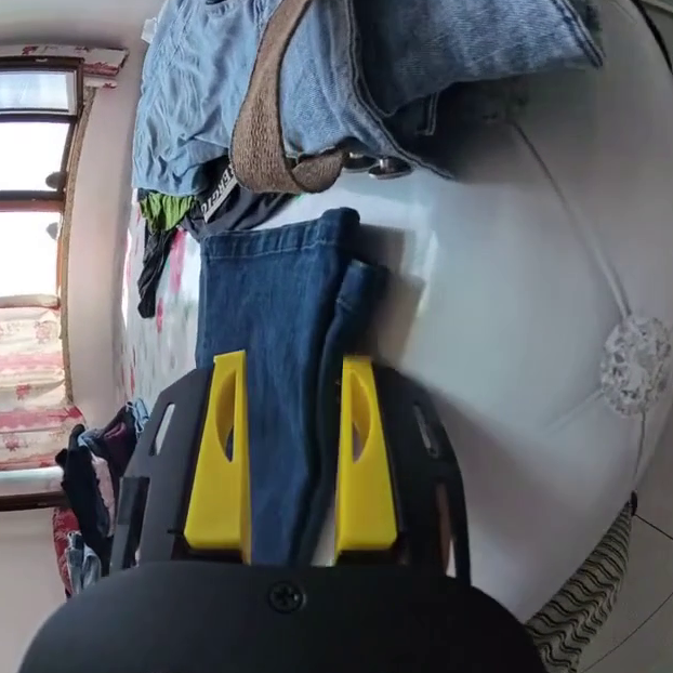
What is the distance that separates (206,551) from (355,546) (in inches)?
1.30

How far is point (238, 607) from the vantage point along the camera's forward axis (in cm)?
3.7

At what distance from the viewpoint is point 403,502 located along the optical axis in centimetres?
6.6

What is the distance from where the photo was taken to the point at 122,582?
0.113 ft

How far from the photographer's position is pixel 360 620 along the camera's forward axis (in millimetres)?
38

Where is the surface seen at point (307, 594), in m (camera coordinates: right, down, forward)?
(-0.003, 0.045, 0.041)

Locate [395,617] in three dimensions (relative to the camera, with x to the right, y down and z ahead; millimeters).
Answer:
(13, 48, 39)

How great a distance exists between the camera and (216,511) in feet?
0.189

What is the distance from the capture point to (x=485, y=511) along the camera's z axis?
104 millimetres

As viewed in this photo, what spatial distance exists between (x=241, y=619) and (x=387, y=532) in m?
0.036

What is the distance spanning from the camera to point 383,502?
0.066 m

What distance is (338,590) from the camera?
42 mm

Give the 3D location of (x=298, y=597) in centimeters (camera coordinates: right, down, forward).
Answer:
(-0.5, 4.6, 4.1)

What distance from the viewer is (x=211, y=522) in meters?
0.055

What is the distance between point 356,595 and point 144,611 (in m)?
0.038
